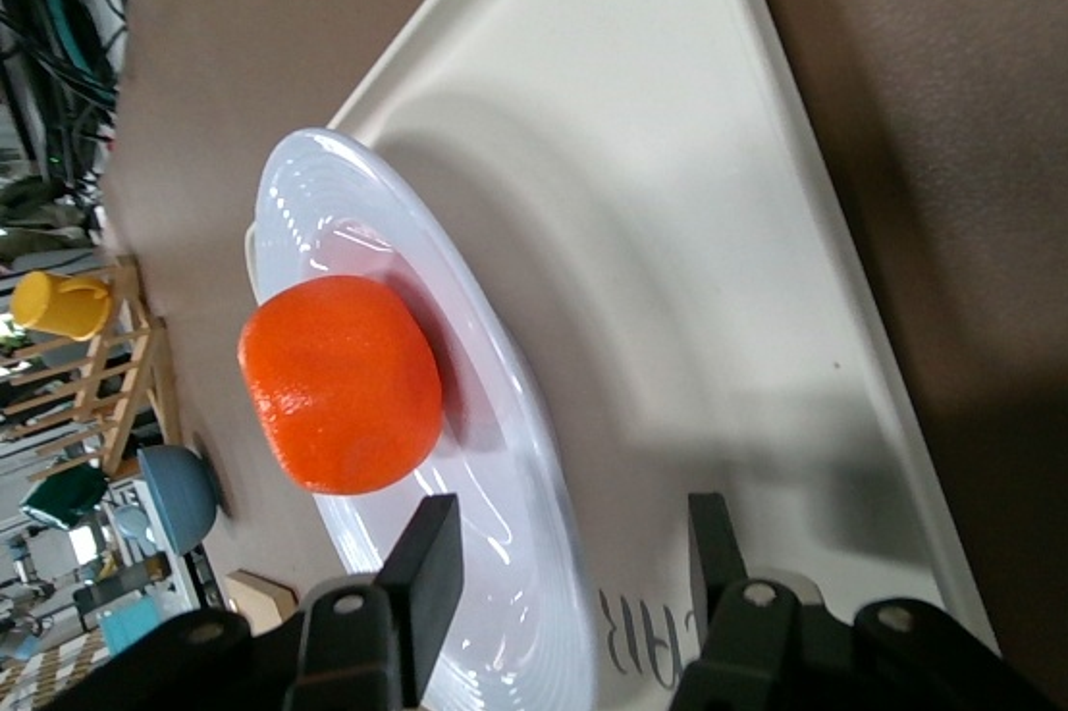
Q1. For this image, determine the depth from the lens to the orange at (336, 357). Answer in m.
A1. 0.219 m

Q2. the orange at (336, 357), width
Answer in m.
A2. 0.053 m

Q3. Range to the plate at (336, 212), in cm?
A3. 24.0 cm

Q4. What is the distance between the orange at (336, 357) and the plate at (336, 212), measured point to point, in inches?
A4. 1.9 in

